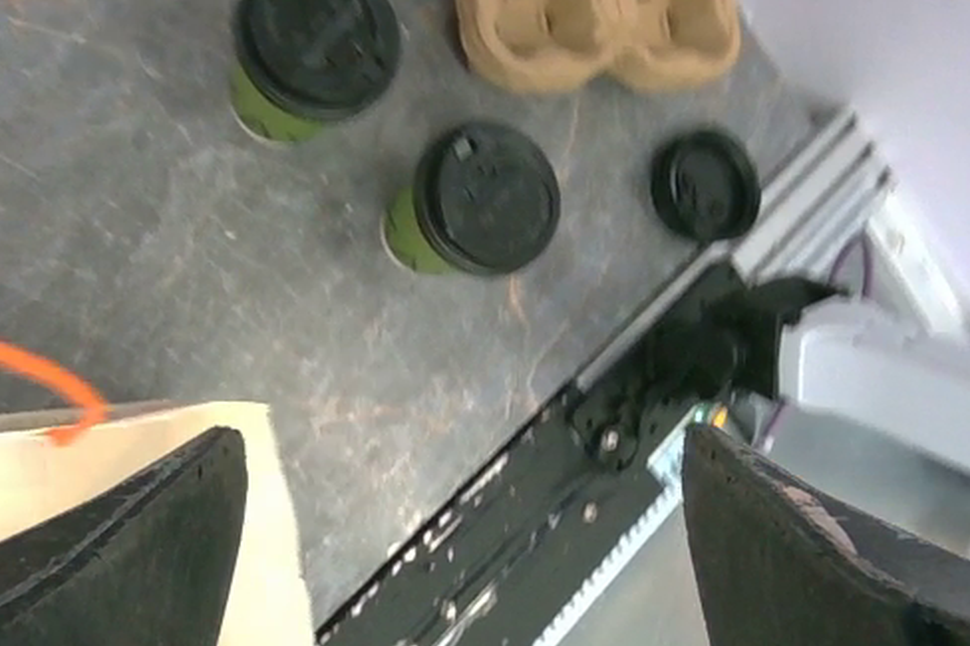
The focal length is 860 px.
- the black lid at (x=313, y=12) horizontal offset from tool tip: 0.08 metres left
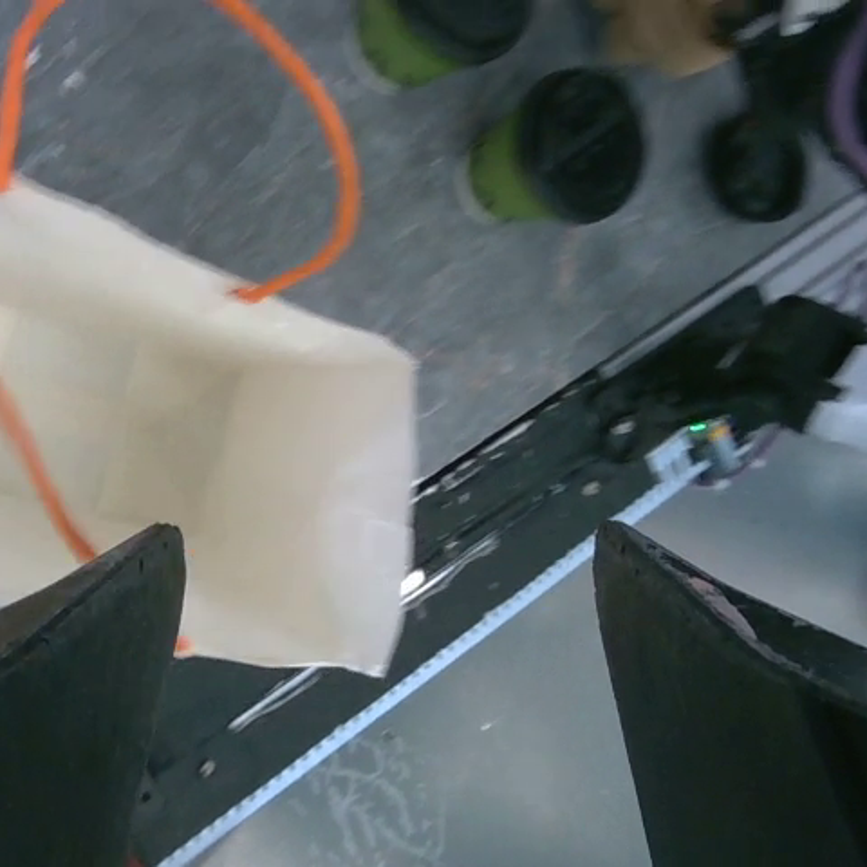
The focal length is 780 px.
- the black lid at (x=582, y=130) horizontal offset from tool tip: 0.11 metres right
